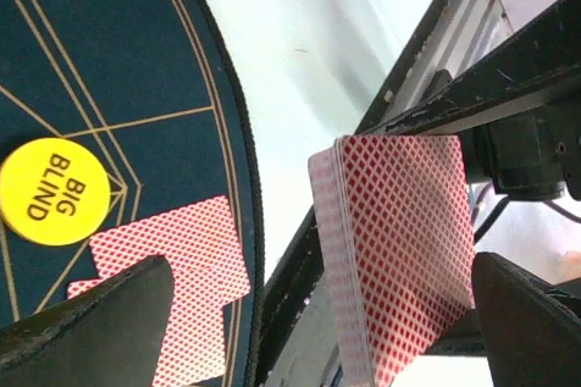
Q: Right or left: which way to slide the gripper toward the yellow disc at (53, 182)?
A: Left
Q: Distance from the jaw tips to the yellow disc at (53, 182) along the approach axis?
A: 79 mm
